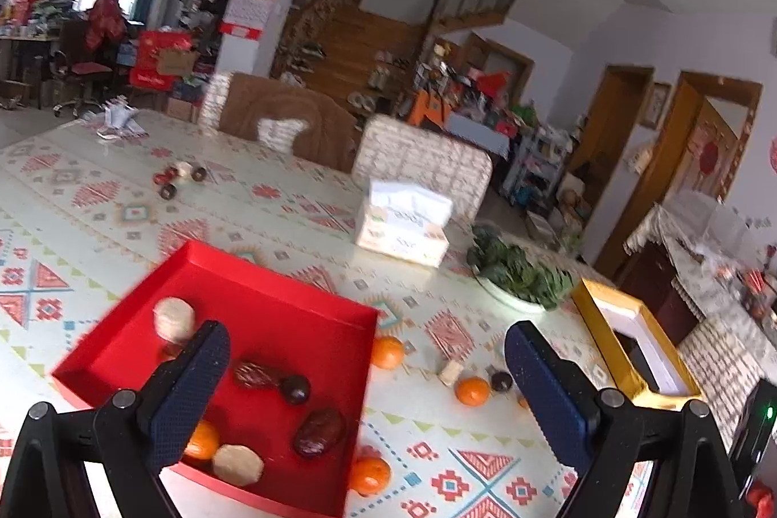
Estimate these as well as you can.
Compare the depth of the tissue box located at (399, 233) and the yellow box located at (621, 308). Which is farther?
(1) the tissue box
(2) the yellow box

(2)

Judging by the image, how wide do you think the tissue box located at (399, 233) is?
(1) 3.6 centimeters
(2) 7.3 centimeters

(2)

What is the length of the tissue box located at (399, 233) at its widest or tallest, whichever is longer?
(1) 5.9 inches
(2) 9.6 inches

(1)

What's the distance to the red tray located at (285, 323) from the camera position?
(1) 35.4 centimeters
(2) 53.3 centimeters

(1)

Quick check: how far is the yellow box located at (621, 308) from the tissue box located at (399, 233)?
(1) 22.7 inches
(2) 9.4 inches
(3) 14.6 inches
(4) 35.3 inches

(1)

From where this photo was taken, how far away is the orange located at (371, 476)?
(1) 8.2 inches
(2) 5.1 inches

(1)

